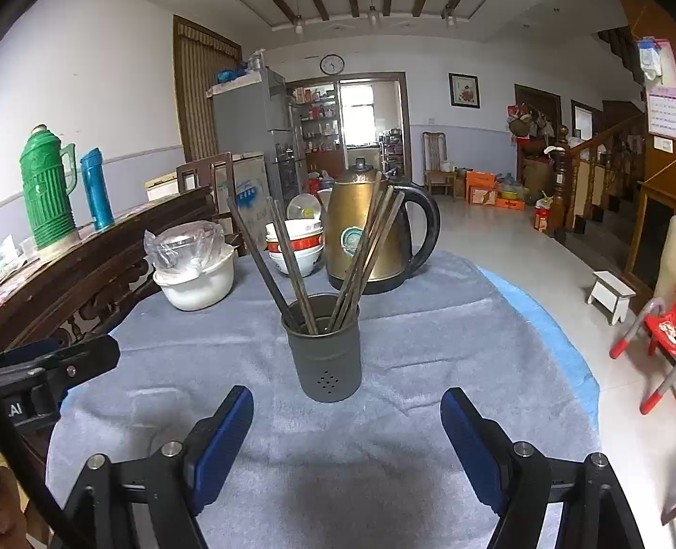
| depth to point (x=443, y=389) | 304 mm |
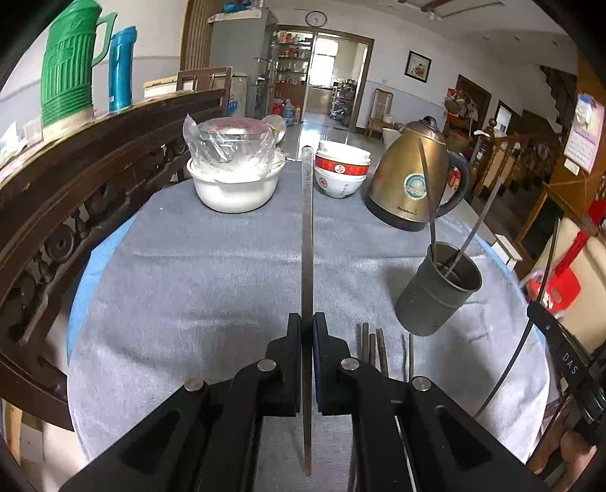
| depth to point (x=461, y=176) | 394 mm |
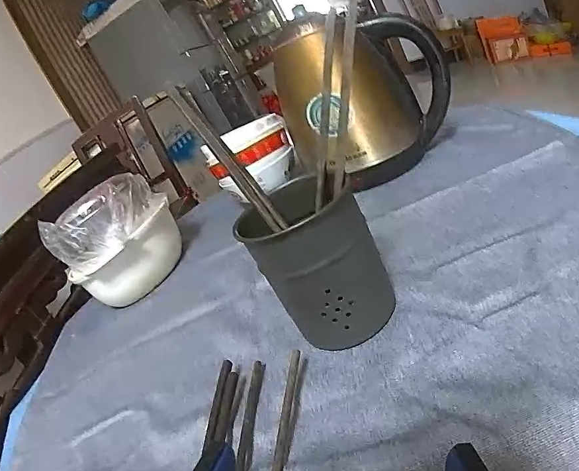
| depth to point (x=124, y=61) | 2644 mm |
